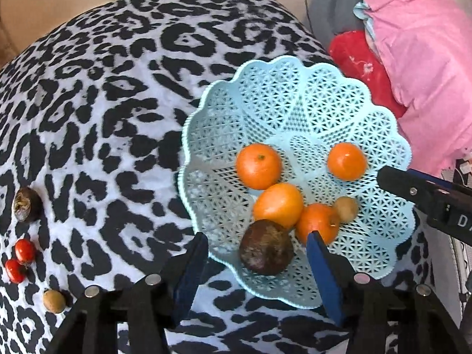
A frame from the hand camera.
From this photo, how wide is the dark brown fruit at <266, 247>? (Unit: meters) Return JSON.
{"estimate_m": 0.038}

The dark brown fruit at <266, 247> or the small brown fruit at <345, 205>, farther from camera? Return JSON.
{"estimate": "small brown fruit"}

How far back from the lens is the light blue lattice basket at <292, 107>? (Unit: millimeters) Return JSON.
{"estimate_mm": 220}

